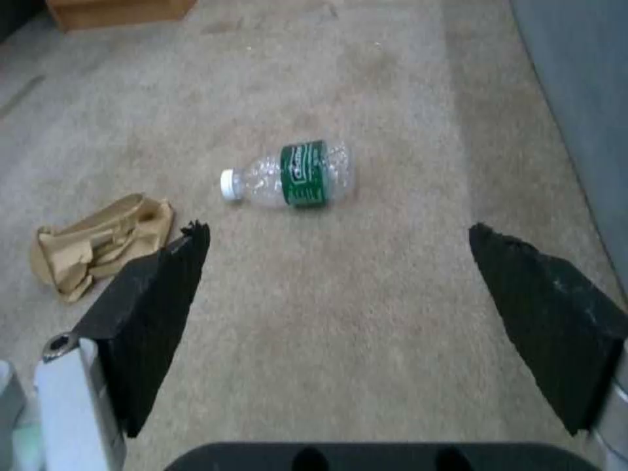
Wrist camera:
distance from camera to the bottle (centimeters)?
In camera coordinates, the bottle has a depth of 39.8 centimetres.

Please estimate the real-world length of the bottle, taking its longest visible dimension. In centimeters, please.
Lengthwise, the bottle comes in at around 18.4 centimetres.

